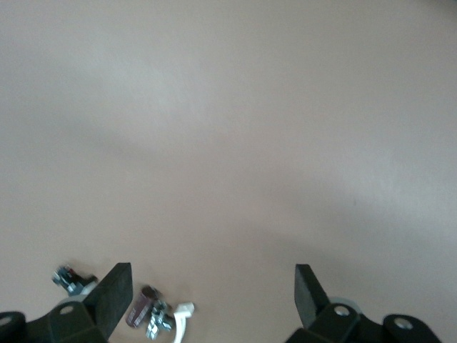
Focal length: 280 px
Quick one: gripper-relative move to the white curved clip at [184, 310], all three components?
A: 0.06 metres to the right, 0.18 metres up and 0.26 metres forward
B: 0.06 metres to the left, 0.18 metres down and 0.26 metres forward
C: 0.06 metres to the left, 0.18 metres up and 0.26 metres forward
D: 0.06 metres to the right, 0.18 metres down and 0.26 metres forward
B

